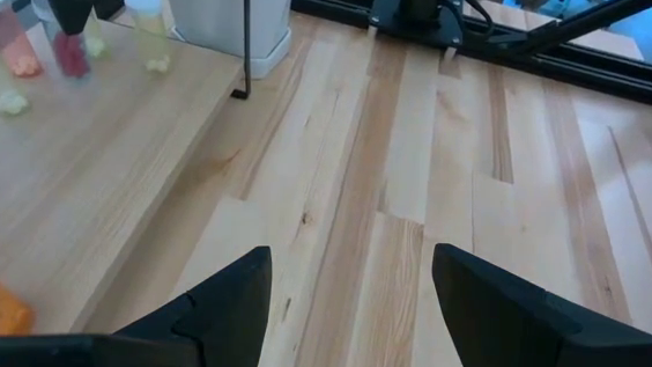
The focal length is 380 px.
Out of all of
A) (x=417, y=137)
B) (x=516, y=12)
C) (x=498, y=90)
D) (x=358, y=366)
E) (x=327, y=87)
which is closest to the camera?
(x=358, y=366)

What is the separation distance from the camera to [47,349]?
0.112 ft

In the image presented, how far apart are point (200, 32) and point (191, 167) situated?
143 mm

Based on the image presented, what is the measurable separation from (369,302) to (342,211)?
0.083m

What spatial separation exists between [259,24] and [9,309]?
30.2 centimetres

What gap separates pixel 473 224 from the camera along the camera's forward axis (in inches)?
13.38

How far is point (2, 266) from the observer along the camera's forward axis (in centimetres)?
21.0

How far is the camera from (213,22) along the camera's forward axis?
36.1cm

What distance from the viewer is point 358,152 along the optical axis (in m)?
0.374

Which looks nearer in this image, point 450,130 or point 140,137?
point 140,137

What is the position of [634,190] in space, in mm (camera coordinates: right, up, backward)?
(327, -8, -401)

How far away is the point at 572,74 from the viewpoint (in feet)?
1.659

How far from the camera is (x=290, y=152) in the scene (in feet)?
1.183

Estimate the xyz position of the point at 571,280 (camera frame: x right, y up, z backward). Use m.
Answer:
(0.209, -0.083, -0.319)

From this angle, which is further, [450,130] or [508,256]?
[450,130]

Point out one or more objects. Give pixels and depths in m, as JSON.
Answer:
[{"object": "table", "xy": [465, 159], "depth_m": 0.391}]

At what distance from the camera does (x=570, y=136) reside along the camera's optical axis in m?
0.442

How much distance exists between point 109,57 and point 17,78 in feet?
0.236
